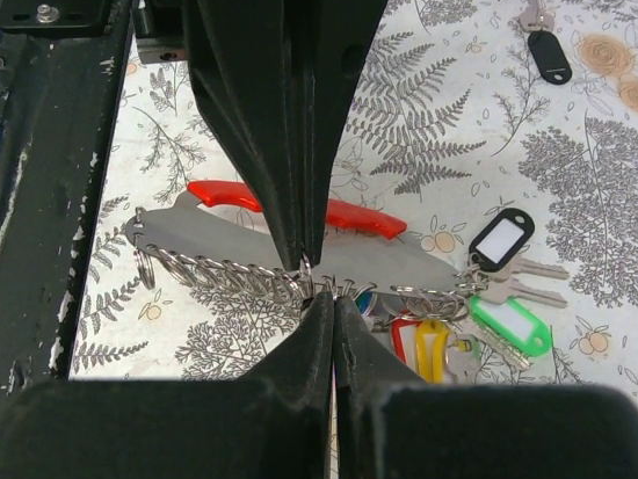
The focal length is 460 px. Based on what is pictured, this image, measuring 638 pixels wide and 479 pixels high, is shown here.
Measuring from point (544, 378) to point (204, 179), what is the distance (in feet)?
0.703

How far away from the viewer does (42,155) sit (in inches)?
10.95

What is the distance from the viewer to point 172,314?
0.773ft

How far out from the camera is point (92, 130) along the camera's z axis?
0.286 metres

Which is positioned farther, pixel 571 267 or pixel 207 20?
pixel 571 267

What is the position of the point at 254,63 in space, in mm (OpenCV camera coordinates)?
(-16, -45, 118)

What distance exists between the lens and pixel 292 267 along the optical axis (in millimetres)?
169

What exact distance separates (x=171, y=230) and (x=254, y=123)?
0.239 ft

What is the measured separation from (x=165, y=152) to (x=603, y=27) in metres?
0.323

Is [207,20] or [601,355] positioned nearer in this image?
[207,20]

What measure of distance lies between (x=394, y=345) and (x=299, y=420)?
0.184 m

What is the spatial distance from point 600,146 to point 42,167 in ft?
1.124

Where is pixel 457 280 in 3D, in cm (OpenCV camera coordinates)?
(6.5, 1.9, 20.9)

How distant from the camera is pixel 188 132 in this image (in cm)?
28.6

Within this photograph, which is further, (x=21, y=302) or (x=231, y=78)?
(x=21, y=302)

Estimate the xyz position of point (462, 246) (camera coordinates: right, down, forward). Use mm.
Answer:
(80, 4, 251)

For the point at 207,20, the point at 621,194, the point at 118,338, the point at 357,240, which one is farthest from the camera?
the point at 621,194

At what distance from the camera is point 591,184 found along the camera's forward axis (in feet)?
0.879

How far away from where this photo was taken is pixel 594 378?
21.9 cm

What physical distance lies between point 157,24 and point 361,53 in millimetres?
77

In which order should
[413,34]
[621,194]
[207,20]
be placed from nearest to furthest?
1. [207,20]
2. [621,194]
3. [413,34]

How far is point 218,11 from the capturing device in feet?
0.343

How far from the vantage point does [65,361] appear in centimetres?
22.6
